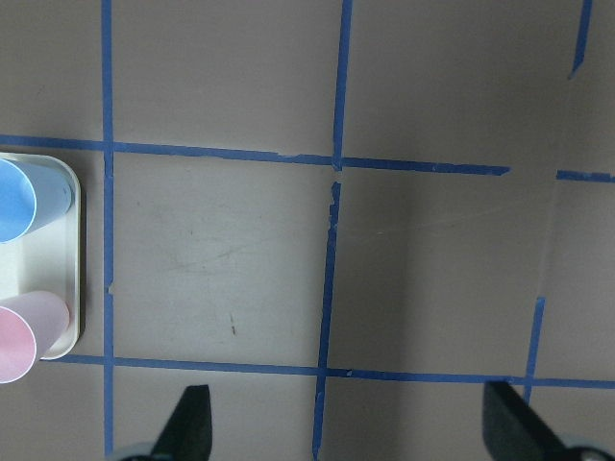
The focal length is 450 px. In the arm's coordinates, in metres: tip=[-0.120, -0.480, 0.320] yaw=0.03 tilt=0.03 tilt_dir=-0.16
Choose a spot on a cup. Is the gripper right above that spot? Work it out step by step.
Cup: at (33, 317)
Where the gripper would land: (315, 249)
Offset right in the image ≈ -0.269 m
Offset up in the image ≈ -0.048 m
Image right, in the arm's axes = (cos(yaw), sin(yaw)) = (cos(0.03), sin(0.03)) = (1.000, 0.030)
Image up, in the arm's axes = (-sin(yaw), cos(yaw)) = (-0.030, 1.000)
Move = offset right * image right + offset up * image up = -0.269 * (1.000, 0.030) + (-0.048) * (-0.030, 1.000) = (-0.268, -0.056) m
Goal = tip + move = (-0.120, -0.480) + (-0.268, -0.056) = (-0.388, -0.536) m
Distance to move = sqrt((-0.268)^2 + (-0.056)^2) = 0.274 m
Lined up (within 0.02 m)? 0.274 >= 0.02, so no
